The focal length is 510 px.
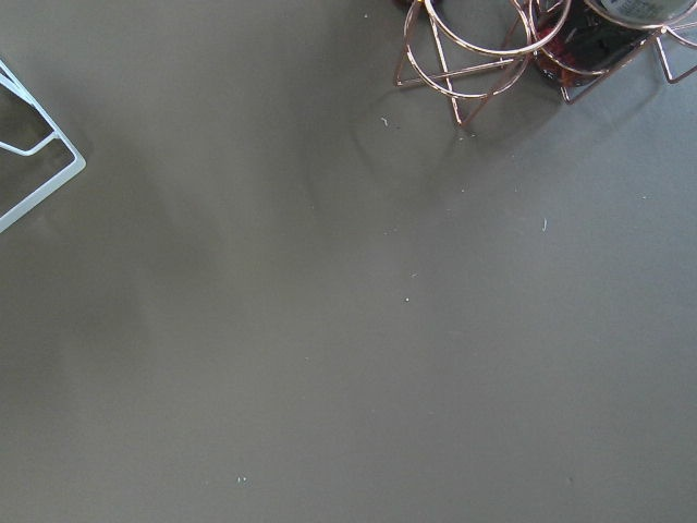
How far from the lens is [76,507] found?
357 millimetres

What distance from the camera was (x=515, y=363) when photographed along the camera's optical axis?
1.260 ft

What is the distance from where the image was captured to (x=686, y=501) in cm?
38.2

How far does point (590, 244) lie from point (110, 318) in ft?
1.21

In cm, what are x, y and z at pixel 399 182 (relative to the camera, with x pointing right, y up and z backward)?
(3.9, 6.3, -39.2)

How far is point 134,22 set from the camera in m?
0.39

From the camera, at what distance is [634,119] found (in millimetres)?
407

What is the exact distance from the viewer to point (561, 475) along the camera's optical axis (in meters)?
0.38

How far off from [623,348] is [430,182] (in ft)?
0.64

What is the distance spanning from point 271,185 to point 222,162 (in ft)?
0.14

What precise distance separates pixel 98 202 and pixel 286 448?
23.0cm

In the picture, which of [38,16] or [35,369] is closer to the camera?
[35,369]

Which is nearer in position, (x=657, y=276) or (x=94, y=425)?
(x=94, y=425)

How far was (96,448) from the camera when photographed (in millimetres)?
362

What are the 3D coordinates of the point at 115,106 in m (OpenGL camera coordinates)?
(-0.177, 0.121, -0.385)

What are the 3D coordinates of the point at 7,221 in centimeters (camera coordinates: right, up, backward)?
(-25.0, 3.1, -36.9)

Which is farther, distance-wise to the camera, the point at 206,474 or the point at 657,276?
the point at 657,276

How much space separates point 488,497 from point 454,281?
16.1 centimetres

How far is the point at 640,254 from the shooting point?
39.7cm

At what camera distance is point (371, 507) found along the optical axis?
1.210ft

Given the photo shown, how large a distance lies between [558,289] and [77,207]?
369 mm
